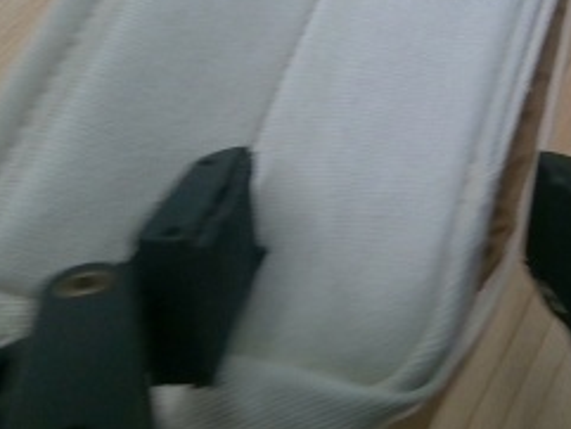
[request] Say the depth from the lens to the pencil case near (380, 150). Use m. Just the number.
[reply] 0.115
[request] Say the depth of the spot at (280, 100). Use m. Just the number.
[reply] 0.130
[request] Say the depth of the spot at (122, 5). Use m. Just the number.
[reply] 0.139
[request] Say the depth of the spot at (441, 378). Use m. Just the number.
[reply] 0.101
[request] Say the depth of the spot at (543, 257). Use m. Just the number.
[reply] 0.088
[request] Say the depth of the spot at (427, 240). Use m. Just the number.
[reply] 0.101
